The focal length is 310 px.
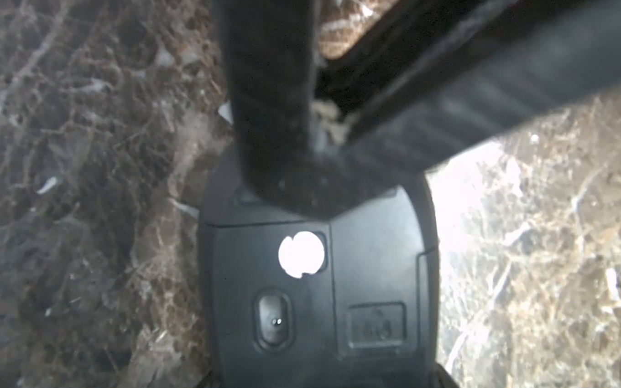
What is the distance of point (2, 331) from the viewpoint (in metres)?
0.093

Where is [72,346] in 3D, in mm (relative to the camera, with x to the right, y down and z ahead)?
(-70, 42, 94)

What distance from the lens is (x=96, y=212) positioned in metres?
0.095

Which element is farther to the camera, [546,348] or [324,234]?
[546,348]

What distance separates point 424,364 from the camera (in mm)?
70

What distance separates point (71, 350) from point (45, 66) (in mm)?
79

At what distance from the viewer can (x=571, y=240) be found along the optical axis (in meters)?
0.106

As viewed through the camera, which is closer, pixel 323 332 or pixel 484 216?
pixel 323 332

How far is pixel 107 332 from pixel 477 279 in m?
0.120

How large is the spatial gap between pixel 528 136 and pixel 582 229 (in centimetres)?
3.9

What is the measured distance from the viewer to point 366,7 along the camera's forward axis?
10.2 cm

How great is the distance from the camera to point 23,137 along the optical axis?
0.310 feet

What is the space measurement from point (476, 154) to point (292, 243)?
0.075m

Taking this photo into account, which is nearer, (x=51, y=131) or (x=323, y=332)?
(x=323, y=332)

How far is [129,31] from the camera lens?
97 millimetres

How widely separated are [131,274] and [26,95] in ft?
0.187

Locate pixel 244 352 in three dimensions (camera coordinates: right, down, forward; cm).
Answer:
(-1.5, 3.4, 7.0)

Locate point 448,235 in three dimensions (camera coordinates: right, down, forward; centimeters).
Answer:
(4.8, 1.3, 10.3)

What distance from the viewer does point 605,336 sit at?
0.352ft

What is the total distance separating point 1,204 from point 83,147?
0.089ft

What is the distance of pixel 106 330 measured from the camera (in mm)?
95
